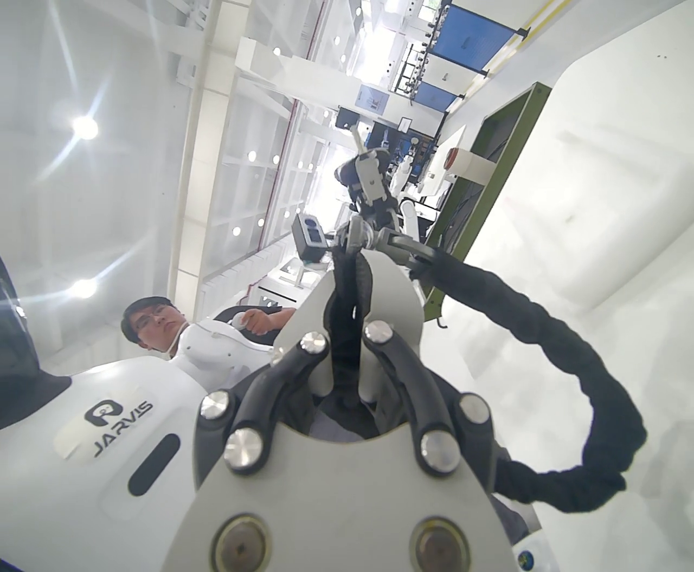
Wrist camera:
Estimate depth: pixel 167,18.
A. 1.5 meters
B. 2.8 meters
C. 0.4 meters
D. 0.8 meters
B
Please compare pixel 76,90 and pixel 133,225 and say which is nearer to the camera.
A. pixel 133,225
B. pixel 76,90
B
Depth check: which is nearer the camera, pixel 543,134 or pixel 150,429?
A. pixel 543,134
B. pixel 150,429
B
